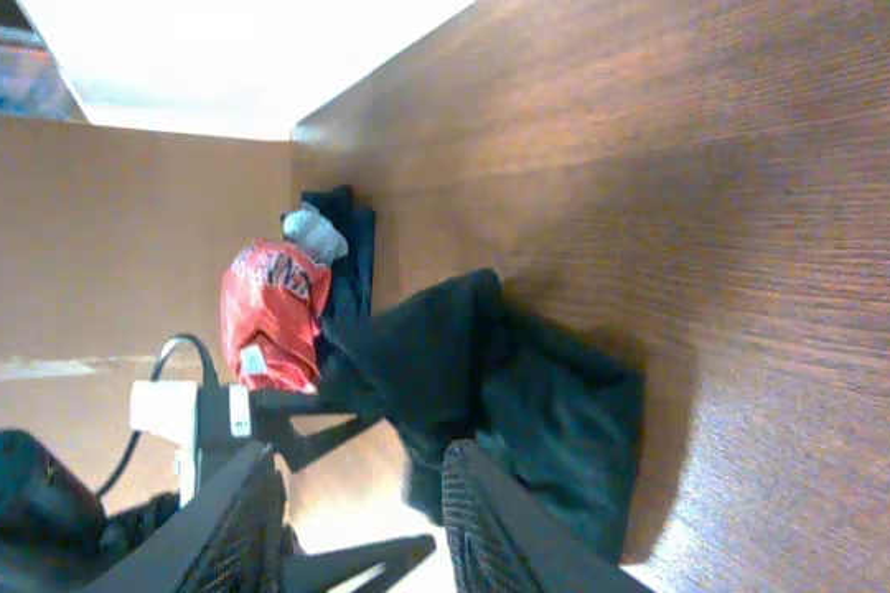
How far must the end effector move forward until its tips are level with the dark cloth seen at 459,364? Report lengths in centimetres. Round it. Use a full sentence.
The approach-axis offset between the TCP and the dark cloth seen at 459,364 is 25 centimetres.

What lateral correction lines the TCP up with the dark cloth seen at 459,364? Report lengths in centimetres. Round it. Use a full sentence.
The left-right offset of the dark cloth seen at 459,364 with respect to the end effector is 6 centimetres right.

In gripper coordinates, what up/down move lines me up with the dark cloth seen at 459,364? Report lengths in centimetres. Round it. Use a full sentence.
In the gripper frame, the vertical correction needed to align with the dark cloth seen at 459,364 is 13 centimetres down.

